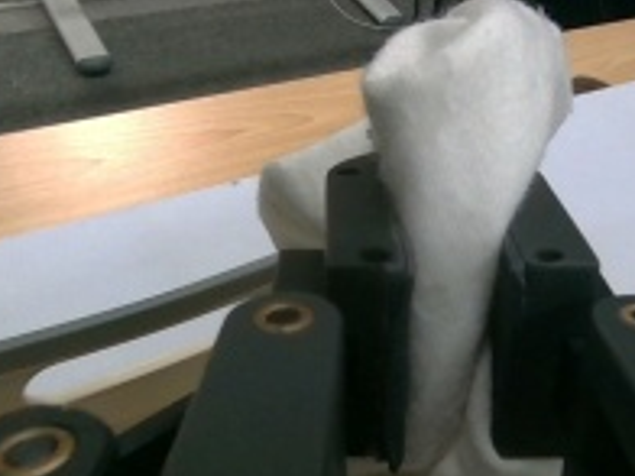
<question>depth from camera for the cloth @ <455, 202>
(in m) Round it. Reply in plain English.</question>
<answer>0.09 m from the camera.</answer>
<question>What distance separates the point at <367, 228> from the camera, in m? Round it. Reply in plain English.</question>
<answer>Maybe 0.09 m.</answer>
<question>The point at <102, 293> is how far from the point at <105, 238>, in m? Round it. Reply in plain English.</question>
<answer>It comes to 0.03 m.</answer>
<question>Which of these two is further from the camera: the point at <124, 43>, the point at <105, 238>? Reply in plain English.</question>
<answer>It would be the point at <124, 43>.</answer>
<question>The point at <102, 293> vs the point at <383, 170>, which is nearer the lens? Reply in plain English.</question>
<answer>Closer: the point at <383, 170></answer>
<question>Of the point at <98, 464> and the point at <477, 461>, which sits deeper in the scene? Reply in plain English.</question>
<answer>Probably the point at <477, 461>.</answer>
